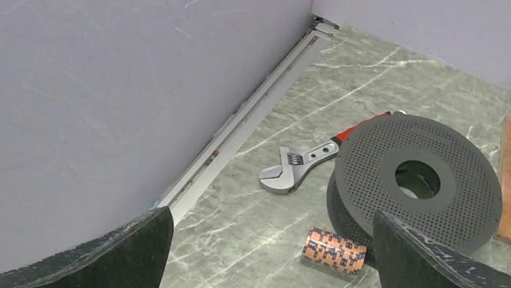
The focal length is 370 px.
How far is the wrench at pixel (302, 165) displaced sideways from the gripper fingers? -> Right: 2.5 centimetres
Find the depth of the wrench at pixel (302, 165). -> Approximately 50.6 centimetres
